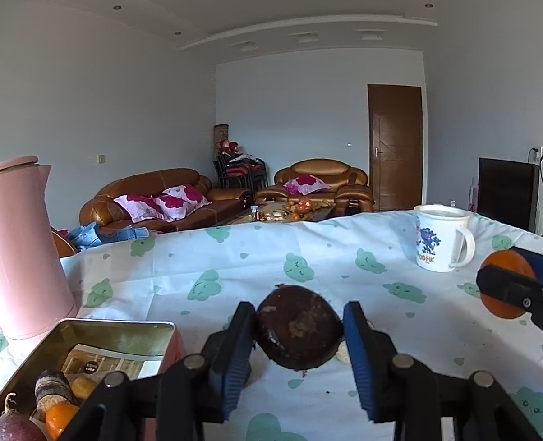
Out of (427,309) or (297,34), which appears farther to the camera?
(297,34)

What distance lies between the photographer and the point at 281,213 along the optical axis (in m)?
2.207

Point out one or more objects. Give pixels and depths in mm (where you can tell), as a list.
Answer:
- dark brown fruit (299, 333): 103 mm
- pink kettle (14, 247)
- open metal tin (126, 327): 225 mm
- orange (500, 257): 129 mm
- purple fruit (18, 438)

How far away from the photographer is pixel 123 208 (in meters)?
2.279

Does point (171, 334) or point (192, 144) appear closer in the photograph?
point (171, 334)

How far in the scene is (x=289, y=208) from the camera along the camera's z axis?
89.19 inches

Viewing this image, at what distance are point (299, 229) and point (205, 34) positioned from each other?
4.096 metres

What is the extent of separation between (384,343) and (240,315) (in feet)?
0.183

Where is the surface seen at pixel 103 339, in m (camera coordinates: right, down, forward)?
(-0.180, 0.119, 0.230)

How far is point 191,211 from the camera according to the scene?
2.840m

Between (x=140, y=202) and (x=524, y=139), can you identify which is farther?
(x=140, y=202)

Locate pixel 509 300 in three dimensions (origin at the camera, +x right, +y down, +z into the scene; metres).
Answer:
(0.130, 0.042, 0.105)

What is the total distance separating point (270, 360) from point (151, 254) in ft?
0.902

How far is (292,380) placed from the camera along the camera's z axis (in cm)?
20.7

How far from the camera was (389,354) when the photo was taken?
0.249 feet

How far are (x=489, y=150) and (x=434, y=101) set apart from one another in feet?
6.322

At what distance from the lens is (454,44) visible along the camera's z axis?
211.9 cm

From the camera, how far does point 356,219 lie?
0.504 meters
